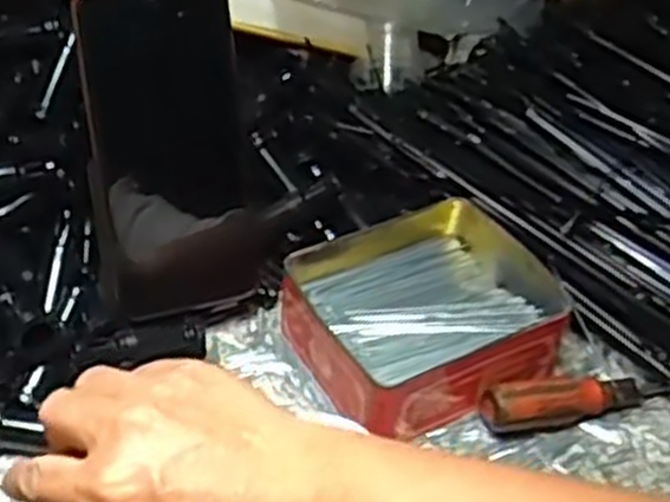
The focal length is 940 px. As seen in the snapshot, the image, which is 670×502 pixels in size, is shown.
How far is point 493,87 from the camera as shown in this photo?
1.951 ft

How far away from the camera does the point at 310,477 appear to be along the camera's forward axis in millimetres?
342

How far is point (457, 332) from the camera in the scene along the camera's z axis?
49.4cm

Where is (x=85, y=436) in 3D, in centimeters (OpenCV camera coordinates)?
(-9.5, 7.0, 35.4)

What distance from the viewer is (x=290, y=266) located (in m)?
0.49

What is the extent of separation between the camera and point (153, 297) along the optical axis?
20.33 inches

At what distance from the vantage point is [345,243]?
51.3 centimetres

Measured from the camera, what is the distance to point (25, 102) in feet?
1.68

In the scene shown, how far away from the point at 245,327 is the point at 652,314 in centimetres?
21.4

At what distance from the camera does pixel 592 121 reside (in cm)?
56.1

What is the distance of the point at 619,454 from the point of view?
474mm

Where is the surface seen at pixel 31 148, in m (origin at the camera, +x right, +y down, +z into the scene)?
(-0.172, -0.058, 0.517)

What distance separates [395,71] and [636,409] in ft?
0.94

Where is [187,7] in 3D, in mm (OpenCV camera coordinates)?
(-72, -119, 451)

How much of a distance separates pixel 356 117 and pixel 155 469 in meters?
0.30
